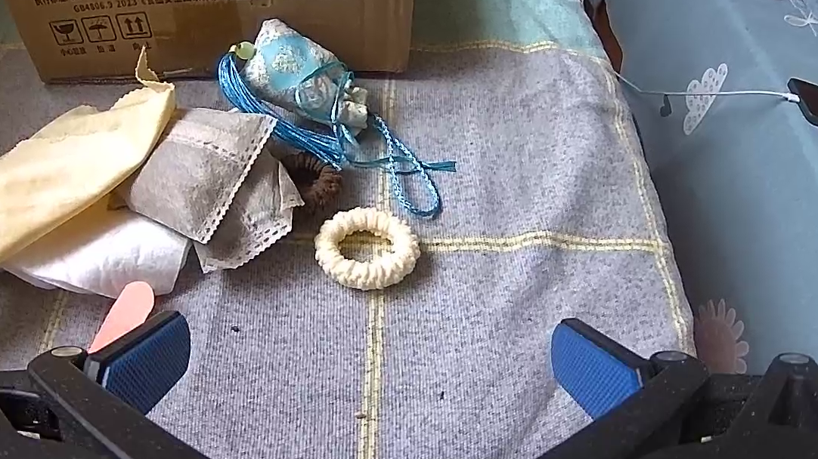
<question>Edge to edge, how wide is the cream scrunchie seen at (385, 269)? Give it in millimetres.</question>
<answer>~46 millimetres.</answer>
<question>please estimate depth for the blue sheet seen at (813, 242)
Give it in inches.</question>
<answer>~18.1 inches.</answer>
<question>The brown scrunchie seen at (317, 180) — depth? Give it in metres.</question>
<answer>~0.271 metres.</answer>
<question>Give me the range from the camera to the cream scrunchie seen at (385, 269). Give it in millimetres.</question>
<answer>~245 millimetres.</answer>
